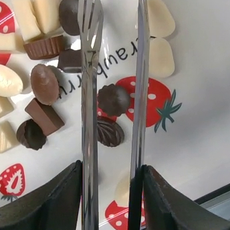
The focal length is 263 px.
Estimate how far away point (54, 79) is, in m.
0.238
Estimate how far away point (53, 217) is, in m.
0.088
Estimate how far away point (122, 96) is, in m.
0.233
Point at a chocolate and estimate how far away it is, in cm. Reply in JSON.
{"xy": [46, 84], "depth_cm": 23.7}
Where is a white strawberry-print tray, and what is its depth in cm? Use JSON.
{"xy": [224, 23], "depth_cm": 23.1}
